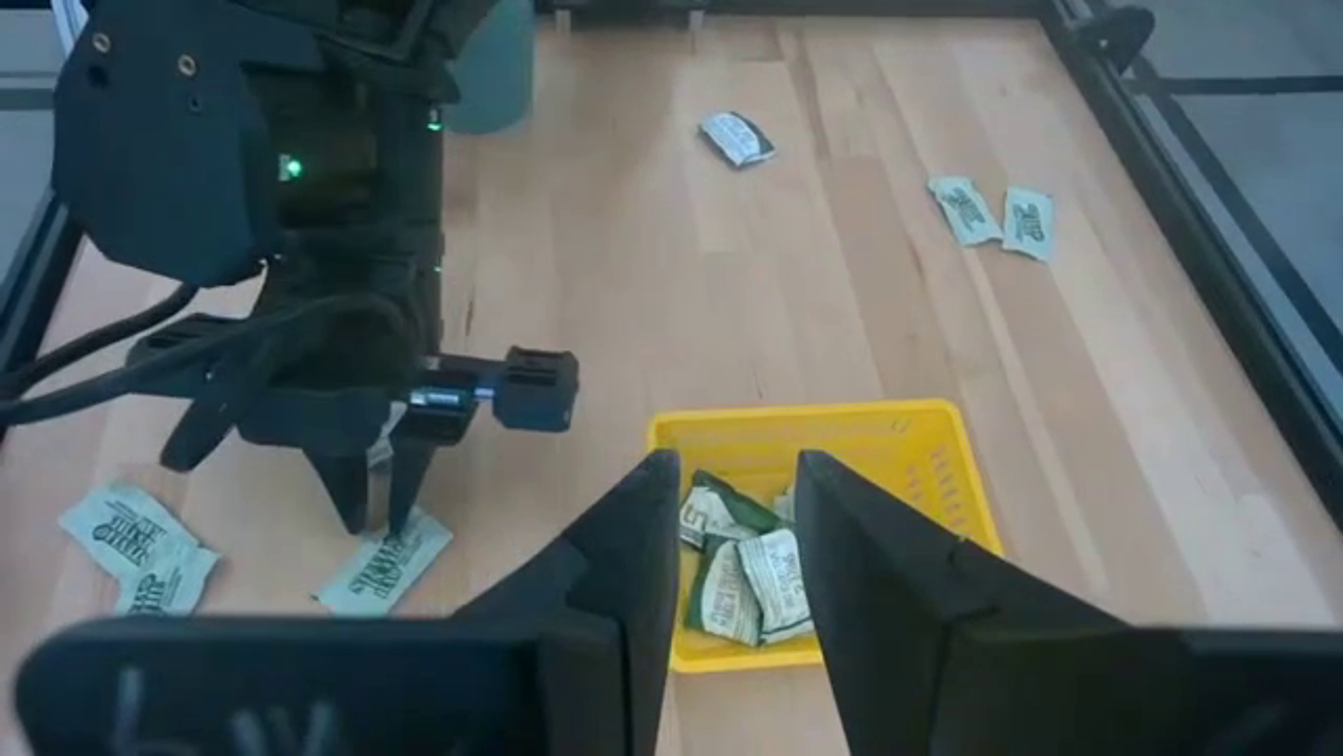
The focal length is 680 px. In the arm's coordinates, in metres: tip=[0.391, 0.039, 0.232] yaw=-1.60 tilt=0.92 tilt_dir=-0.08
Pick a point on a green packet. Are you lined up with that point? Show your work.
Green packet: pixel (725, 607)
Where the gripper would land, going straight down: (660, 692)
Offset right in the picture ≈ 0.030 m
Offset up in the picture ≈ 0.036 m
Picture right, in the arm's axes = (cos(yaw), sin(yaw)) = (cos(-1.60), sin(-1.60)) = (-0.029, -1.000)
Picture up, in the arm's axes = (-sin(yaw), cos(yaw)) = (1.000, -0.029)
Move = offset right × picture right + offset up × picture up = 0.030 × (-0.029, -1.000) + 0.036 × (1.000, -0.029) = (0.035, -0.031) m
New position = tip + move = (0.391, 0.039) + (0.035, -0.031) = (0.426, 0.008) m
Distance to move = √(0.035² + (-0.031)²) = 0.047 m
Lined up (within 0.02 m)? 0.047 ≥ 0.02, so no
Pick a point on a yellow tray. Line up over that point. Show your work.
Yellow tray: pixel (897, 439)
Where the gripper would land, going straight down: (660, 692)
Offset right in the picture ≈ 0.120 m
Offset up in the picture ≈ 0.117 m
Picture right, in the arm's axes = (cos(yaw), sin(yaw)) = (cos(-1.60), sin(-1.60)) = (-0.029, -1.000)
Picture up, in the arm's axes = (-sin(yaw), cos(yaw)) = (1.000, -0.029)
Move = offset right × picture right + offset up × picture up = 0.120 × (-0.029, -1.000) + 0.117 × (1.000, -0.029) = (0.114, -0.123) m
New position = tip + move = (0.391, 0.039) + (0.114, -0.123) = (0.505, -0.084) m
Distance to move = √(0.114² + (-0.123)²) = 0.168 m
Already lined up (within 0.02 m)? 0.168 ≥ 0.02, so no
